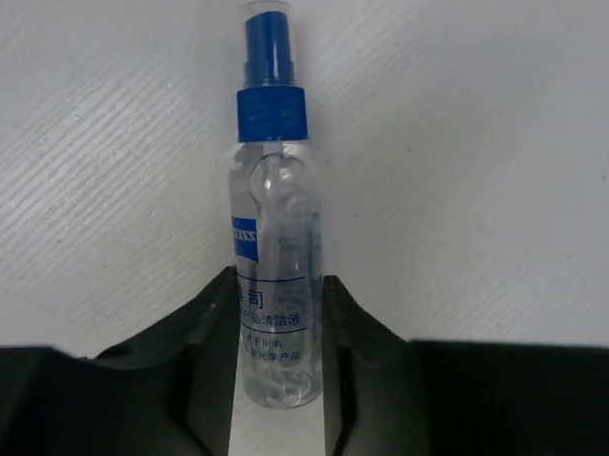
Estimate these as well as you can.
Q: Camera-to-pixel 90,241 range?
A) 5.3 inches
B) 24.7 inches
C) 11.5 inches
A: A
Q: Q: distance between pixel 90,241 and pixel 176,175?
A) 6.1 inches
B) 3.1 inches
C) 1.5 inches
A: C
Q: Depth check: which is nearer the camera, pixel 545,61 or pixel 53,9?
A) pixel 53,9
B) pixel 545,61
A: A
